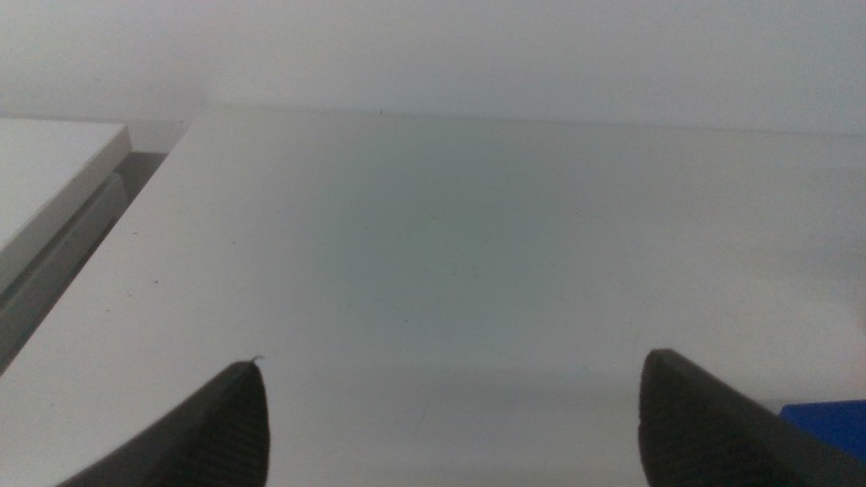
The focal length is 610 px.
I need to move sideways to line up with the blue cube at 827,420, and the move is 16.2 cm right.
Seen from the wrist camera, the blue cube at 827,420 sits off the gripper axis vertically, at 9.5 cm down.
The approach-axis offset between the TCP and the blue cube at 827,420 is 11.2 cm.
